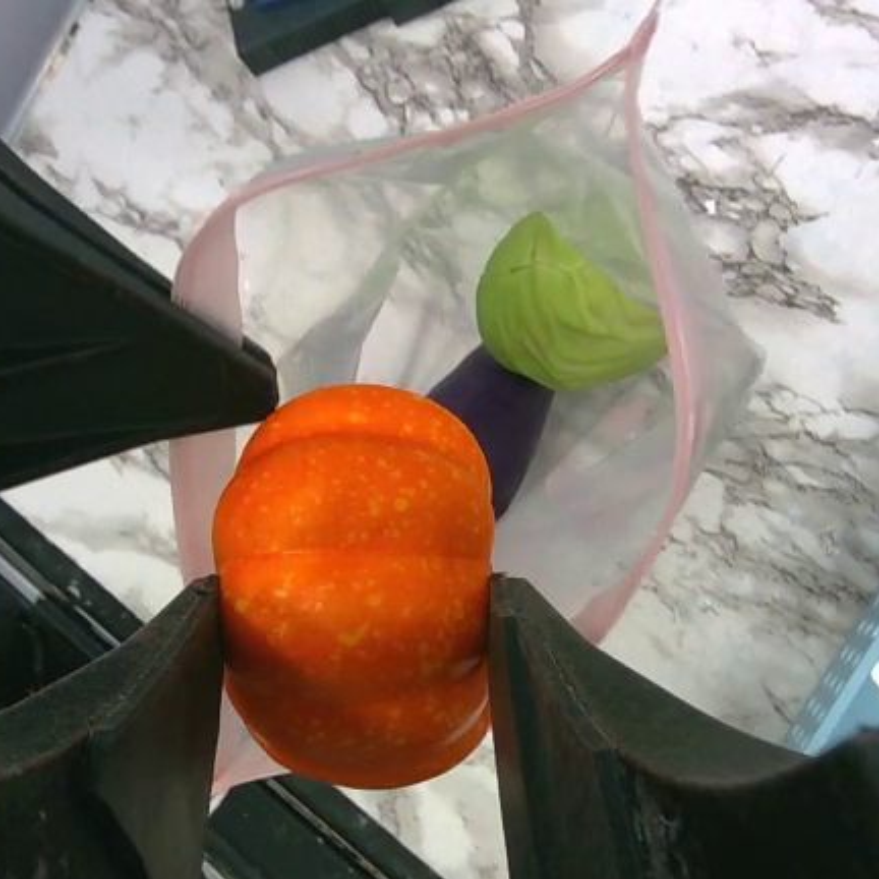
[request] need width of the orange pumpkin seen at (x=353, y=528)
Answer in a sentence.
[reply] The orange pumpkin seen at (x=353, y=528) is roughly 5 centimeters across.
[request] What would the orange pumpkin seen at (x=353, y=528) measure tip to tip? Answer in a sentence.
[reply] The overall length of the orange pumpkin seen at (x=353, y=528) works out to 7 centimeters.
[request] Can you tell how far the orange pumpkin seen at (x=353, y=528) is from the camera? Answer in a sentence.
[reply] The estimated depth of the orange pumpkin seen at (x=353, y=528) from the camera is 13 centimeters.
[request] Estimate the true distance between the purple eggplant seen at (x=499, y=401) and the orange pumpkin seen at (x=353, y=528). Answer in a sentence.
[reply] The real-world distance between the purple eggplant seen at (x=499, y=401) and the orange pumpkin seen at (x=353, y=528) is approximately 27 centimeters.
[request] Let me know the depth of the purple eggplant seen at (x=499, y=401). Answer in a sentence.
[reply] Measured from the camera, the purple eggplant seen at (x=499, y=401) is 39 centimeters away.
